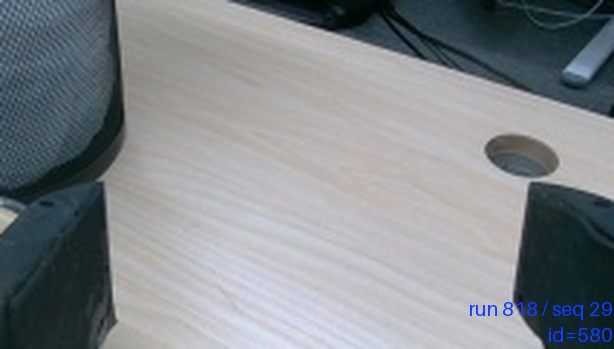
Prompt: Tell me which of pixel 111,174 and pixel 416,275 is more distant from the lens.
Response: pixel 111,174

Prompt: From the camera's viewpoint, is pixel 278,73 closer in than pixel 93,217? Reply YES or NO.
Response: NO

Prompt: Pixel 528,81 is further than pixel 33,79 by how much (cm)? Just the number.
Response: 141.6

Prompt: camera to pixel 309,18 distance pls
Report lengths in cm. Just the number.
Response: 199.4

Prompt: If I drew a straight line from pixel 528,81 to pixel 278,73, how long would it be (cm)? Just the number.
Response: 139.8

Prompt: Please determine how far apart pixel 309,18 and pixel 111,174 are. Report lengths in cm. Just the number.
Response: 164.8

